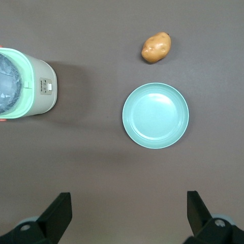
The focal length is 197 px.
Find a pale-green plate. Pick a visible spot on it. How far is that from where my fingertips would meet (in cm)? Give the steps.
Where the fingertips would meet: at (131, 189), depth ≈ 15.5 cm
Pale-green plate: at (156, 115), depth ≈ 59.8 cm
Forward = object depth - fingertip depth = 59.8 - 15.5 = 44.3 cm
Right of the fingertips ≈ 4.8 cm
Down from the fingertips ≈ -7.5 cm
Distance = √(forward² + right² + down²) = √(44.3² + 4.8² + (-7.5)²) = 45.2 cm
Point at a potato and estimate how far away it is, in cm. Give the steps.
Position in the image: (156, 47)
Opposite edges: (141, 56), (170, 39)
Span in pixels = √((170 - 141)² + (56 - 39)²) = 34 px
Actual span ≈ 9.0 cm
Distance from the camera = focal length × actual span / span in pixels = 197 × 9.0 / 34 = 52.1 cm
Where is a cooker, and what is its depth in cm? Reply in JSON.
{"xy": [29, 83], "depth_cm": 44.3}
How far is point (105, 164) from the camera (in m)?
0.627
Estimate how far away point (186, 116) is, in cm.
58.4
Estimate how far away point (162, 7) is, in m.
0.568
